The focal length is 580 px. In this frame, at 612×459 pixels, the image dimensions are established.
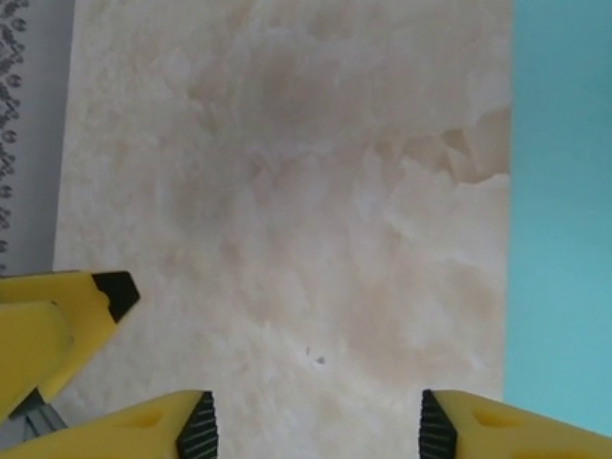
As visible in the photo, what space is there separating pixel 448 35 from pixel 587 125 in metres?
0.07

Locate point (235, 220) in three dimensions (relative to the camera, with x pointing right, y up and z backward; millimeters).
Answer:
(-40, 5, -334)

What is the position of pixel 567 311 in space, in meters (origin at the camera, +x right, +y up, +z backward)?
(0.082, -0.026, -0.180)

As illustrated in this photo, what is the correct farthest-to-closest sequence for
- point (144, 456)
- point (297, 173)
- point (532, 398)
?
point (297, 173), point (532, 398), point (144, 456)

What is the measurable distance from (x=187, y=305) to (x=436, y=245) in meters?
0.20

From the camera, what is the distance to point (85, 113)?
54.8 cm

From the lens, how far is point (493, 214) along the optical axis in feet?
0.66

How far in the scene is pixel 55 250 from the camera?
60.7 cm

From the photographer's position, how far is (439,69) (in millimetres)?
220

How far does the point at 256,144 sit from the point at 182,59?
0.12 metres

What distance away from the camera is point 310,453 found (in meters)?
0.28

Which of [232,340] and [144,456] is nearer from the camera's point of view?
[144,456]

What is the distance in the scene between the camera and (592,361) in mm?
174

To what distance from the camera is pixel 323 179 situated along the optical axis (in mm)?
274

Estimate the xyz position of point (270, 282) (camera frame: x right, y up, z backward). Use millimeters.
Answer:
(-18, -27, -306)

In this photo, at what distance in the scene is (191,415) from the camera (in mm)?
82

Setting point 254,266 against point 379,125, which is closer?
point 379,125

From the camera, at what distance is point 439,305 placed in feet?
0.72

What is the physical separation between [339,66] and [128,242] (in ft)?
0.85

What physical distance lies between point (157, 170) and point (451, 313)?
0.883 feet

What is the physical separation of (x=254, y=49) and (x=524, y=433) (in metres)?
0.28

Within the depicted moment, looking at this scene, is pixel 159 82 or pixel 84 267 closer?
pixel 159 82

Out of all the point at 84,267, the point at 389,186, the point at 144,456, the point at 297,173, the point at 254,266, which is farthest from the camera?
the point at 84,267
